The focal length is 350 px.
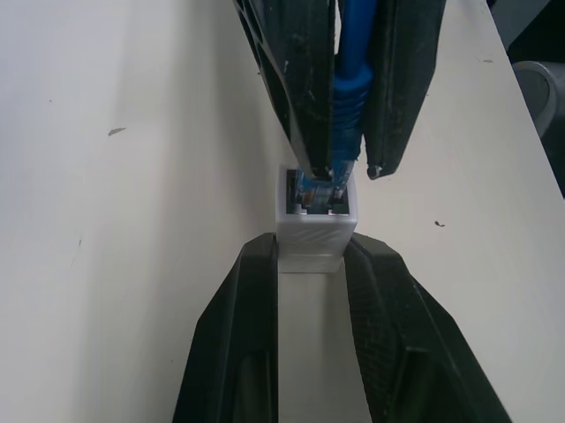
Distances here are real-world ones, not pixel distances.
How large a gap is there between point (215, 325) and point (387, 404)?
1.38 inches

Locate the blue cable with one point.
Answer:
(349, 98)

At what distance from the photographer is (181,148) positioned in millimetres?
132

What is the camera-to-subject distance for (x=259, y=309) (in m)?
0.07

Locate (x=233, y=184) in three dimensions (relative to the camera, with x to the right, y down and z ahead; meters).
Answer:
(-0.018, -0.010, 0.126)

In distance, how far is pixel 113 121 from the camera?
137 mm

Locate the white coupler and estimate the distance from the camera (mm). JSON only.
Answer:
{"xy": [316, 231], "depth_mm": 88}

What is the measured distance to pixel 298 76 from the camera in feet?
0.19

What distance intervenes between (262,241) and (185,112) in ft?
0.26

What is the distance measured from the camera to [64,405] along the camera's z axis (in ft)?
0.32

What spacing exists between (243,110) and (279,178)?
65mm

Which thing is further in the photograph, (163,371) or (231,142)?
(231,142)

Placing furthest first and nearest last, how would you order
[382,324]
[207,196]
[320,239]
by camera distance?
[207,196], [320,239], [382,324]

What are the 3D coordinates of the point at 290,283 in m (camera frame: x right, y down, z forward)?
(0.003, 0.022, 0.108)

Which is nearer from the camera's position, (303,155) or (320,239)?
(303,155)

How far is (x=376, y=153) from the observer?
6.5 centimetres

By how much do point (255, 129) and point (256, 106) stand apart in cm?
1.2

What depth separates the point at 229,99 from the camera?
14.4 cm

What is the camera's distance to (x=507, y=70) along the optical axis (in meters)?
0.16
